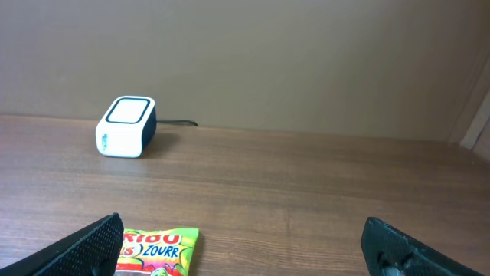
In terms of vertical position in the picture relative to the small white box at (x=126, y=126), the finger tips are further down.
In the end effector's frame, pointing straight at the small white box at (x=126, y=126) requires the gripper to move down.
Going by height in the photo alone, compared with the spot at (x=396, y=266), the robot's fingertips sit higher.
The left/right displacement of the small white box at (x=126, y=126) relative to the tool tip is 223 millimetres left.
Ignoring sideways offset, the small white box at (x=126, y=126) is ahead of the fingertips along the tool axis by 362 millimetres.
